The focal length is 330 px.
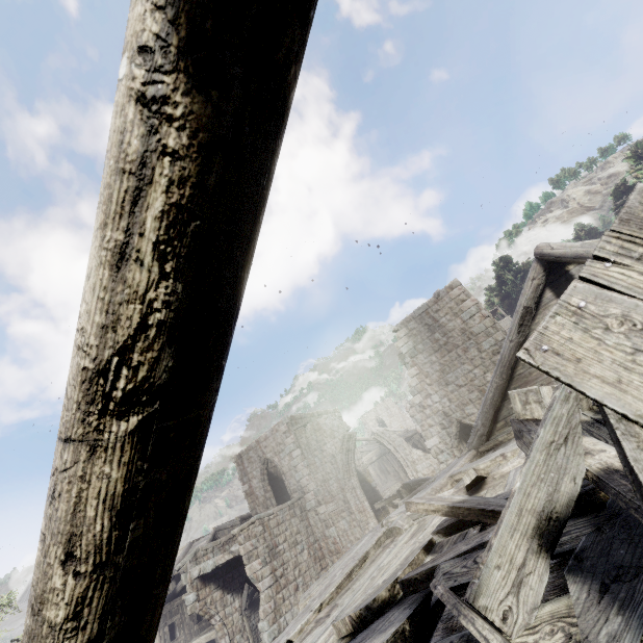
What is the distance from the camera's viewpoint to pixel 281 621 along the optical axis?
582 inches

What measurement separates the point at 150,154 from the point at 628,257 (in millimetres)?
1186

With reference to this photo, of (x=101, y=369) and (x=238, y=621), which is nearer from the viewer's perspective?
(x=101, y=369)

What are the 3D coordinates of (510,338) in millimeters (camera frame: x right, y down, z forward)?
(4784, 444, 8358)

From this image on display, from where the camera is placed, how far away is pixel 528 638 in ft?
3.88

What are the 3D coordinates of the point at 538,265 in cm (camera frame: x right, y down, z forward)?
(534, -136, 811)

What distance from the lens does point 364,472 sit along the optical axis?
23418mm

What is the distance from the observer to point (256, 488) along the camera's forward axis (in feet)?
72.6

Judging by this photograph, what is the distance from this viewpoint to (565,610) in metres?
1.19

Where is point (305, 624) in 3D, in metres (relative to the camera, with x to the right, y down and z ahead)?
(-0.16, 3.08, 3.37)

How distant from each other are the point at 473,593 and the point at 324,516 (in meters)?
20.1

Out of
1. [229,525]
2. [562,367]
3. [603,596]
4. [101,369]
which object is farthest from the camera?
[229,525]

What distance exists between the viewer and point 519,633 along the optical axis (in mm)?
1225

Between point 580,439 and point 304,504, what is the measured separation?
68.9ft

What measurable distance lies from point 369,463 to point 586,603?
32019 mm

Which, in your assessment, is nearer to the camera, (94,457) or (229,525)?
(94,457)

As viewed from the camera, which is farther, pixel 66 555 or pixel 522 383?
pixel 522 383

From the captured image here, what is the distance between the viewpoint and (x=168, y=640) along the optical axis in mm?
21659

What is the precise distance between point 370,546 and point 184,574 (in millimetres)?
16655

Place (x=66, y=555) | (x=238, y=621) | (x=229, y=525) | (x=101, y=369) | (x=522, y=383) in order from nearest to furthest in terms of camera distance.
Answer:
(x=101, y=369), (x=66, y=555), (x=522, y=383), (x=238, y=621), (x=229, y=525)

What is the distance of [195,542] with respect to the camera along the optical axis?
27.1 meters

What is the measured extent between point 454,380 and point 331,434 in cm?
789

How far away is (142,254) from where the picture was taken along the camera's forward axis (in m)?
0.84
